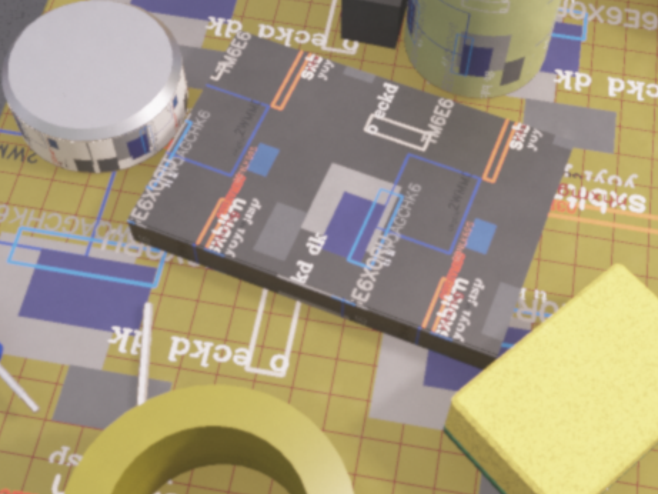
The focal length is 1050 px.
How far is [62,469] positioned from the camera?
0.442 metres

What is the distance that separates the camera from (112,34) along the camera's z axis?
0.512 m

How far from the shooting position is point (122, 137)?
1.609 feet

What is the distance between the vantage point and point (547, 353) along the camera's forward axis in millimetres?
429

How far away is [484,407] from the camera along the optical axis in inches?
16.43

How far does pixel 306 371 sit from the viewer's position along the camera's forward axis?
1.523 ft

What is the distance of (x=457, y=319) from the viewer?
45.7 centimetres

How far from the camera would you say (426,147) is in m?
0.502

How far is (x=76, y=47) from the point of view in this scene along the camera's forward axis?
0.508 meters
